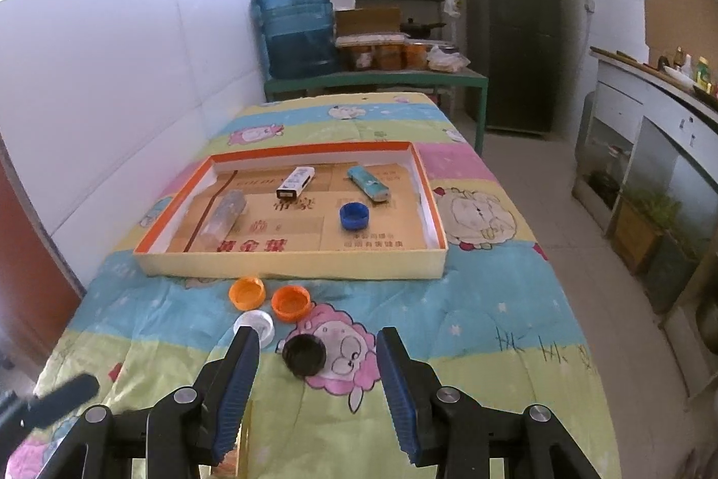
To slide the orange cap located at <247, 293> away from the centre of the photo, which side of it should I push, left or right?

right

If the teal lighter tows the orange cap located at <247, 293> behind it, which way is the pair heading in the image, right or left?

right

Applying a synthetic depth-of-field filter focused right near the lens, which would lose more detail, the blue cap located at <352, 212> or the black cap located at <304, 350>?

the blue cap

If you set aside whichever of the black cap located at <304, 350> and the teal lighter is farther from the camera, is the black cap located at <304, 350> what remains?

yes

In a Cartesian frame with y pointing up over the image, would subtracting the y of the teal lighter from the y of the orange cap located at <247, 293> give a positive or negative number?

negative

